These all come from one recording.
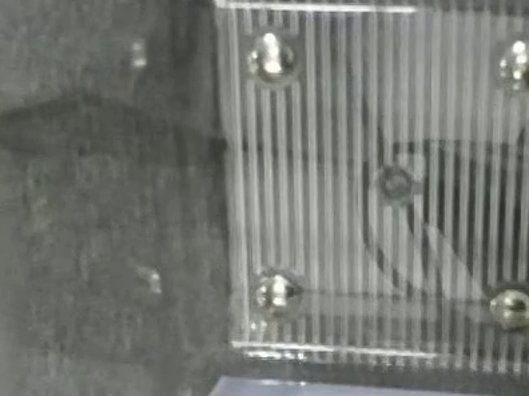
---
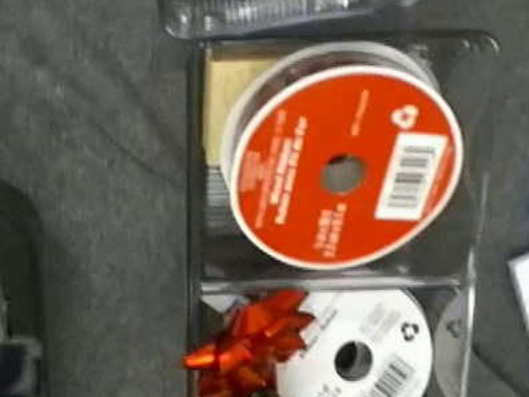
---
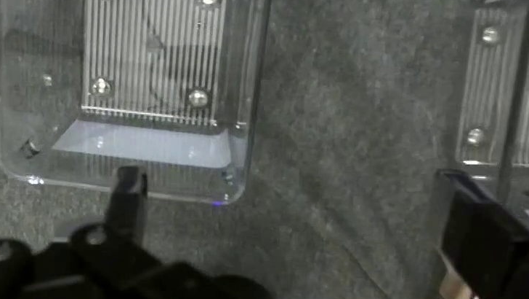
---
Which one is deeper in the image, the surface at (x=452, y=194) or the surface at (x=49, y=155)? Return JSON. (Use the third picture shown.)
{"answer": "surface at (x=49, y=155)"}
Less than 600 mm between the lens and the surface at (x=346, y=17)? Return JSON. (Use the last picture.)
{"answer": true}
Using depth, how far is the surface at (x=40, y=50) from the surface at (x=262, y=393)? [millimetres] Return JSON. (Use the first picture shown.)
{"answer_mm": 92}
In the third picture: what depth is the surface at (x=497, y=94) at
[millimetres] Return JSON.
{"answer_mm": 280}
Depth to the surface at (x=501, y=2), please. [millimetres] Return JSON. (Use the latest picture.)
{"answer_mm": 267}
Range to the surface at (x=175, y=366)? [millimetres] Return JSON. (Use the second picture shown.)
{"answer_mm": 508}
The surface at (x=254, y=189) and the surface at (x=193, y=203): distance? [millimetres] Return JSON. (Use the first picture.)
{"answer_mm": 15}
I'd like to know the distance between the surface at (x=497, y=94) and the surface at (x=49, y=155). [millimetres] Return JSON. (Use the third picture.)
{"answer_mm": 236}
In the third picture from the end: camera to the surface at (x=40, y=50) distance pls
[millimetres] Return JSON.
{"answer_mm": 234}
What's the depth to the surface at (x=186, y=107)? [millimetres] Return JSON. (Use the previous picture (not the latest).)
{"answer_mm": 466}
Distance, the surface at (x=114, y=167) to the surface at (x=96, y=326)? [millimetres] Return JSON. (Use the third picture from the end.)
{"answer_mm": 40}
